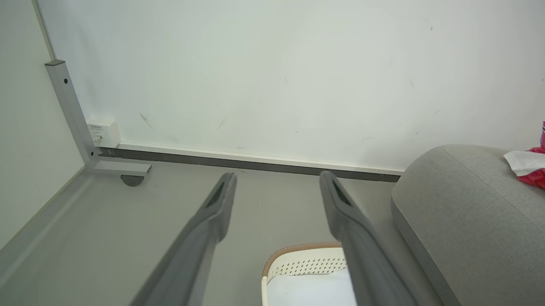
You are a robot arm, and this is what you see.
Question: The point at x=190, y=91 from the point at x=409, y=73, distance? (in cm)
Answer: 73.6 cm

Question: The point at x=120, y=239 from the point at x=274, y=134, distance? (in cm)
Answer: 57.9 cm

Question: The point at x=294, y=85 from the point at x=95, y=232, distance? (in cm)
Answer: 72.9 cm

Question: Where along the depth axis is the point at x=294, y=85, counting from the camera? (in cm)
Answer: 69.2 cm

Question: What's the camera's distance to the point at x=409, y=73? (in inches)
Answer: 27.2 in

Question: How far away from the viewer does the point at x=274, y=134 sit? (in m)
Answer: 0.795 m

